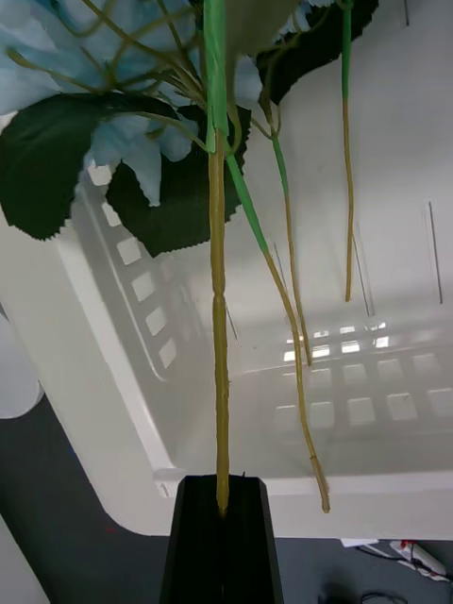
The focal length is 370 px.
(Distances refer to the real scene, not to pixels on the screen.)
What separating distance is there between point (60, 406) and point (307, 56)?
15.72 inches

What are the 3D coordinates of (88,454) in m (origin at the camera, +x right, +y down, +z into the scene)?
(-0.160, 0.179, 0.432)

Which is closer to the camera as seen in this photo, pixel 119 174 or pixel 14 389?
pixel 119 174

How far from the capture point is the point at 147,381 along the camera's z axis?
0.770ft

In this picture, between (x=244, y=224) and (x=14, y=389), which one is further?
(x=14, y=389)

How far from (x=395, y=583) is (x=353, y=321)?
5.367ft

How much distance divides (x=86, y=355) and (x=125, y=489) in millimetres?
184

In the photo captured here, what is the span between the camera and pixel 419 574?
1.352m

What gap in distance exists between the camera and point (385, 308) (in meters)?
0.276

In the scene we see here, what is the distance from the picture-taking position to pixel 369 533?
376mm

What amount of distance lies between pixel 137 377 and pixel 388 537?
1.075 feet

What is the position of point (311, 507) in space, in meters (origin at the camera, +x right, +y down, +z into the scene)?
(0.090, 0.212, 0.379)

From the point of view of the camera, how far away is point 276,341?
30.7 cm

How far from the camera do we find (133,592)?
183.2cm

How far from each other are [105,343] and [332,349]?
6.94 inches

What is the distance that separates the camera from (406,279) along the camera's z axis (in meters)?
0.265

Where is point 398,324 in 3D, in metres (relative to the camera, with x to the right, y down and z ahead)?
(0.131, 0.017, 0.278)

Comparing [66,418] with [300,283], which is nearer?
[300,283]

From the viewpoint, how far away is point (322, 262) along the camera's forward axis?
0.902 ft

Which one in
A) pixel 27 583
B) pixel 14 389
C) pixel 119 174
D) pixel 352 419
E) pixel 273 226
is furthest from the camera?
pixel 27 583

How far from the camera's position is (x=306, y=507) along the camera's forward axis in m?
0.381

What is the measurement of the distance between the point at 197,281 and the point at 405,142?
17.6 cm

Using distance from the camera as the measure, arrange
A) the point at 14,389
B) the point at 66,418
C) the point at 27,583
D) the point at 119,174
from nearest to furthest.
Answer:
the point at 119,174 < the point at 66,418 < the point at 14,389 < the point at 27,583
